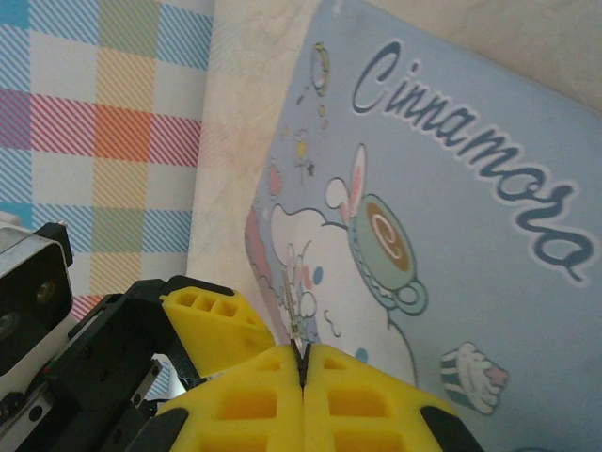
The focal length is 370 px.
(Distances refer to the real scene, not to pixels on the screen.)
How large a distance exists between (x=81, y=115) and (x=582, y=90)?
26.13 inches

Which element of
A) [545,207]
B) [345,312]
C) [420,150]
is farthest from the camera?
[345,312]

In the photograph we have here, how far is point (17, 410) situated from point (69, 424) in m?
0.021

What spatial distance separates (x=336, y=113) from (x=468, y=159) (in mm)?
57

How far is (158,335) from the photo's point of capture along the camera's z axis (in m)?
0.212

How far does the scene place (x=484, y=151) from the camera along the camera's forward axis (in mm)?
78

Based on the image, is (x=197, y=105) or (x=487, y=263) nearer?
(x=487, y=263)

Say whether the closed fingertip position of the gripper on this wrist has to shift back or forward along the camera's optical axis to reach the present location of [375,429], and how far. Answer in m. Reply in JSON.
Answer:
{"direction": "back", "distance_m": 0.034}

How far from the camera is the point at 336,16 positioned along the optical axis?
0.416 ft

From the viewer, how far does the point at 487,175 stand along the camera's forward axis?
77 millimetres

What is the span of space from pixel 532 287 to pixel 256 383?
5.6cm

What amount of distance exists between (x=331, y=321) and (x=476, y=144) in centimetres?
7.4

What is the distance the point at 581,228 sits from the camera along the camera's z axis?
64 mm

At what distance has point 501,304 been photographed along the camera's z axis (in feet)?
0.244

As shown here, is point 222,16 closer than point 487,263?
No

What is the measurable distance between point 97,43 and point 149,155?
0.188 m

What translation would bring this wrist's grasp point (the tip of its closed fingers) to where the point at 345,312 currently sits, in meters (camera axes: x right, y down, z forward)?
(0.014, -0.008, 0.027)

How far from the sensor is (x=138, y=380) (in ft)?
0.682

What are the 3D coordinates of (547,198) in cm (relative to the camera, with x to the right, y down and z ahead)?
(4.7, -0.5, 6.8)

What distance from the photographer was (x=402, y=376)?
0.319 feet

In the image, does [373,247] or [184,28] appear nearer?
[373,247]

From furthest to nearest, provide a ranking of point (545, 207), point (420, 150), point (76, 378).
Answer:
1. point (76, 378)
2. point (420, 150)
3. point (545, 207)

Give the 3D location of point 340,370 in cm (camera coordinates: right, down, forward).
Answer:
(0.9, 3.0, 7.6)

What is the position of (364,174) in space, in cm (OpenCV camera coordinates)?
(2.1, -1.6, 11.2)

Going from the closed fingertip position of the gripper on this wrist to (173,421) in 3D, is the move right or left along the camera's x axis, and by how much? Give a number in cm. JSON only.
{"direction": "left", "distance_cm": 2.2}

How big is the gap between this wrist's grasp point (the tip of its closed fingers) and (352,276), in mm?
35

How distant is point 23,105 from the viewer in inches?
22.03
